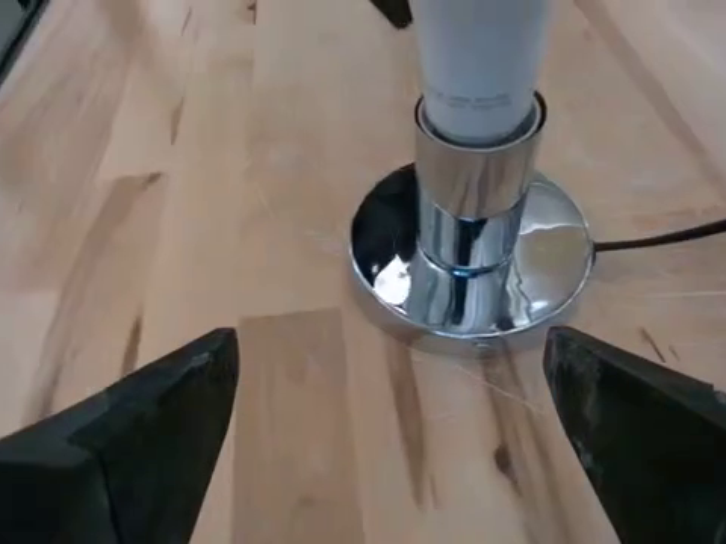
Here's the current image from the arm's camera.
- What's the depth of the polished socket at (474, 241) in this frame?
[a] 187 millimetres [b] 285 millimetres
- a
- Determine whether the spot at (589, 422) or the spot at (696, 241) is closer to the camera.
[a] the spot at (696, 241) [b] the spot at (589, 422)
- b
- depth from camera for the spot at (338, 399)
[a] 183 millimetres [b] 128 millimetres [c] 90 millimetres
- a
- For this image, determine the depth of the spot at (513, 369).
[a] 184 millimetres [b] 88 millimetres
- a
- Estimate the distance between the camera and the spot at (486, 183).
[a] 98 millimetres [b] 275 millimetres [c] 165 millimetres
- c
